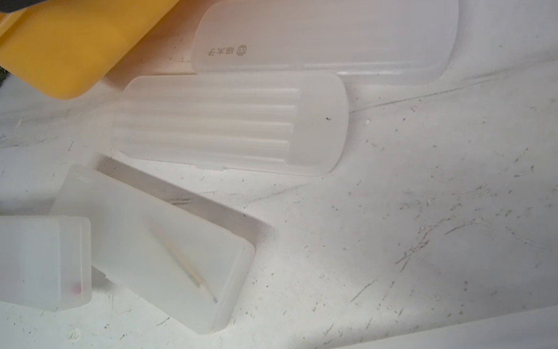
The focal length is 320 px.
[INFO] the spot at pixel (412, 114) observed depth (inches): 9.6
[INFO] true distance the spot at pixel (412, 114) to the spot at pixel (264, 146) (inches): 4.4
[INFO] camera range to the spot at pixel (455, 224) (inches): 8.2
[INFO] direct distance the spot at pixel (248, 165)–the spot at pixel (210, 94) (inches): 3.0
